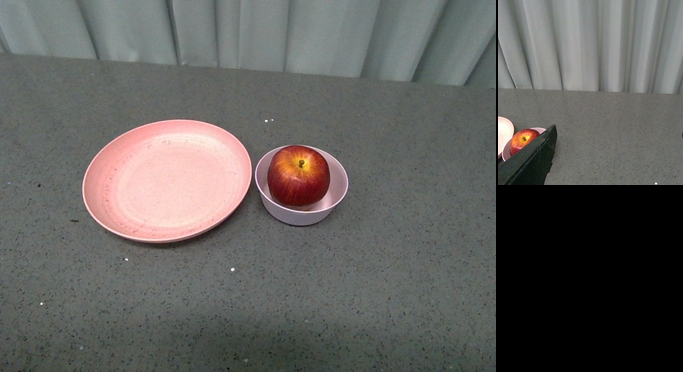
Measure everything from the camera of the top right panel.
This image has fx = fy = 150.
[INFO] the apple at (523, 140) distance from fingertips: 336mm.
